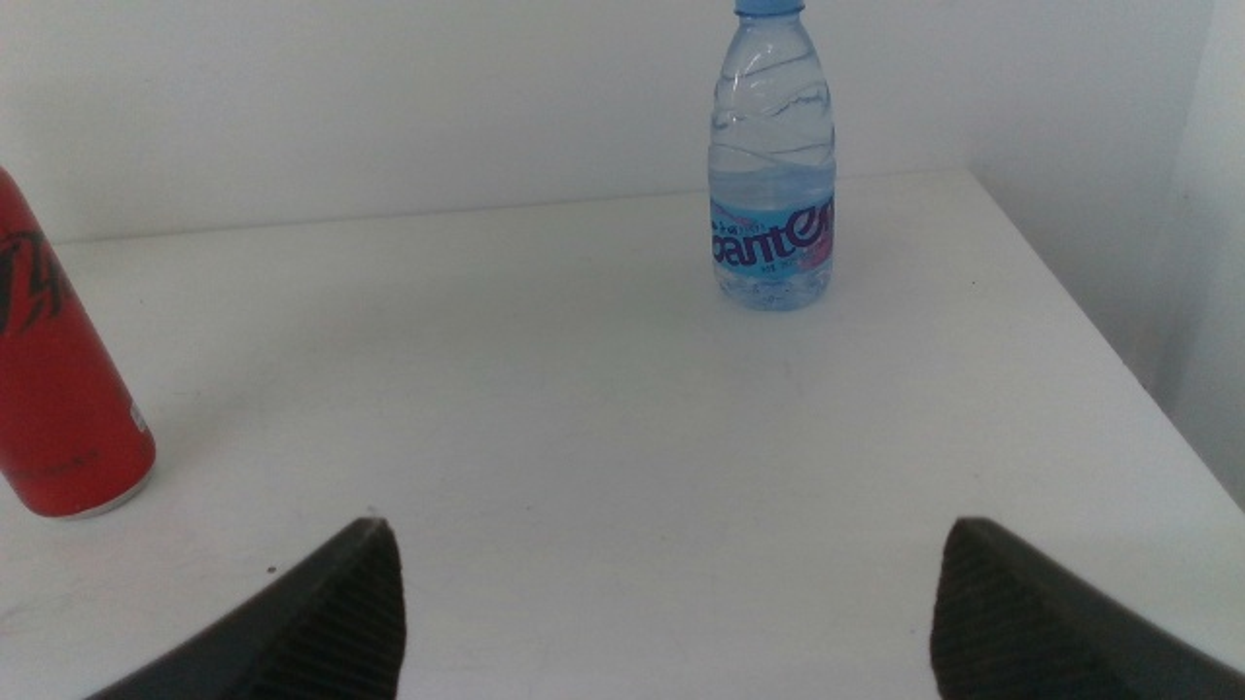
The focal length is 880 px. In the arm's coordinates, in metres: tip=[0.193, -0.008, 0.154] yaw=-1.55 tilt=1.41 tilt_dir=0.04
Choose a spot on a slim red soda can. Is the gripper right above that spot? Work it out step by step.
Slim red soda can: pixel (59, 380)
Where the gripper would land: below the picture
Gap right in the picture ≈ -0.240 m
Gap up in the picture ≈ 0.211 m
Picture right, in the arm's axes = (cos(yaw), sin(yaw)) = (cos(-1.55), sin(-1.55)) = (0.021, -1.000)
Picture up, in the arm's axes = (-sin(yaw), cos(yaw)) = (1.000, 0.021)
Move = gap right × picture right + gap up × picture up = -0.240 × (0.021, -1.000) + 0.211 × (1.000, 0.021) = (0.206, 0.244) m
New position = tip + move = (0.193, -0.008) + (0.206, 0.244) = (0.399, 0.236) m
Distance to move = √(0.206² + 0.244²) = 0.319 m
Lined up (within 0.02 m)? 0.319 ≥ 0.02, so no
